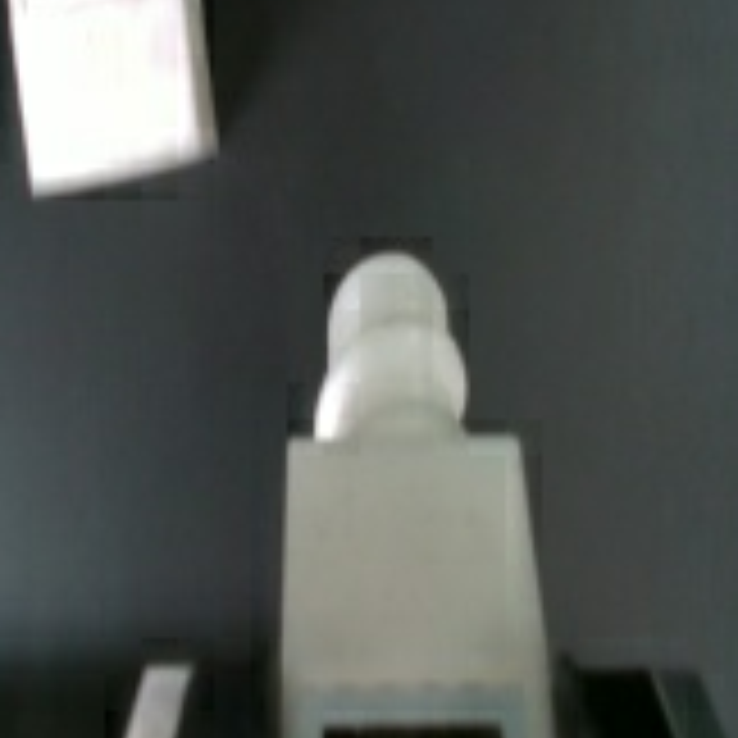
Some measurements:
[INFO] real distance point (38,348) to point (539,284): 11.8 cm
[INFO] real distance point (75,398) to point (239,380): 3.8 cm
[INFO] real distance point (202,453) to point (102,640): 3.6 cm
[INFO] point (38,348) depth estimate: 16.7 cm
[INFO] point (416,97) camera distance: 16.7 cm
